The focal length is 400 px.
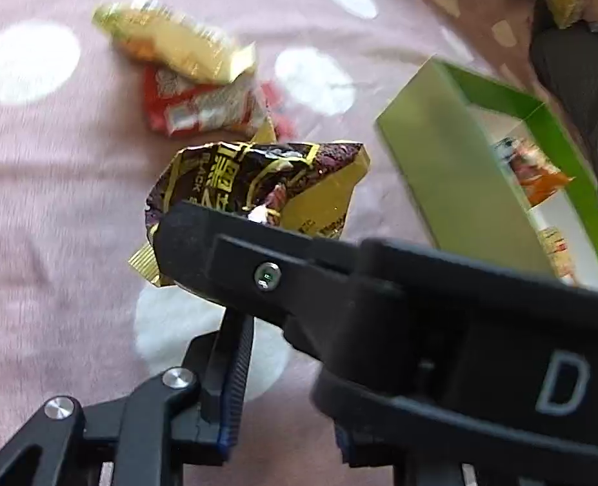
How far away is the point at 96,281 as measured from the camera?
0.486 feet

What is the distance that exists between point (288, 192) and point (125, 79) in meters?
0.154

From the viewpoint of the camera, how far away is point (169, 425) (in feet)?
0.225

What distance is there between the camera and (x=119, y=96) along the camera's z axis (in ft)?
0.630

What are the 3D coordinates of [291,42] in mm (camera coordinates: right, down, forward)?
(-5, -159, 286)

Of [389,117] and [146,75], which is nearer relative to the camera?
[146,75]

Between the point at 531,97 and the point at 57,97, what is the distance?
40.0cm

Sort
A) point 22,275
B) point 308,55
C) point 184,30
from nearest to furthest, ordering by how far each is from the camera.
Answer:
1. point 22,275
2. point 184,30
3. point 308,55

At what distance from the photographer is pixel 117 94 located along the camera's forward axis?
191 mm

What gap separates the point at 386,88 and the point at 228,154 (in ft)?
0.859

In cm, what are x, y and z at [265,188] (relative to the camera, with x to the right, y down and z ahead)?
(-0.9, -1.5, 10.4)

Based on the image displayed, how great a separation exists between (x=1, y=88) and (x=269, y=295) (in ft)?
0.651

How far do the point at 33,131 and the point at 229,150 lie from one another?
0.426ft

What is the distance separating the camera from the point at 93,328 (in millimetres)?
139

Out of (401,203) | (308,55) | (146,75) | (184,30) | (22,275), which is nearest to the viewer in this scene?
(22,275)

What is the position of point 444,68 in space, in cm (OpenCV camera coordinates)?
(10.4, -12.2, 24.8)

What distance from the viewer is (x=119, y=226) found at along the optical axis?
0.535 feet

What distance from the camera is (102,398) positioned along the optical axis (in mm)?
129

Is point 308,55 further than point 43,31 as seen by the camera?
Yes

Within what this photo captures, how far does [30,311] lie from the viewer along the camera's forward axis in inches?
5.07

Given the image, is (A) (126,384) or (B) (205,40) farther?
(B) (205,40)

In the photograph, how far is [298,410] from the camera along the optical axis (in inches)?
6.37

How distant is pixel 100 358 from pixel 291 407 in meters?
0.081
